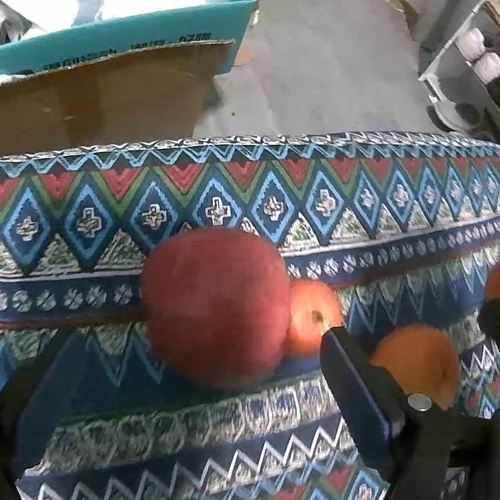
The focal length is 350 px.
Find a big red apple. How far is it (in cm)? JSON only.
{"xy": [216, 304], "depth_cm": 13.2}
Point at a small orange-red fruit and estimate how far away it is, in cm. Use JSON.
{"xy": [312, 318], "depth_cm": 16.5}
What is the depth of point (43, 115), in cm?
36.3
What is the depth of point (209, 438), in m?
0.172
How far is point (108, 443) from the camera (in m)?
0.156
